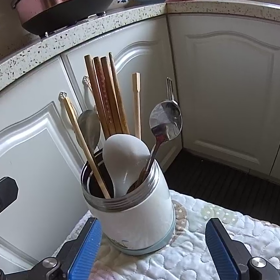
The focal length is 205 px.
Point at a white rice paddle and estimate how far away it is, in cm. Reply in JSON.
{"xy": [124, 160], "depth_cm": 21.5}
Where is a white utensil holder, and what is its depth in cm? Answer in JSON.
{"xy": [135, 217], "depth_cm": 20.3}
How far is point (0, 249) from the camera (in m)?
0.349
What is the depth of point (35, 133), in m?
0.365
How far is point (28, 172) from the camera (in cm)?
37.5
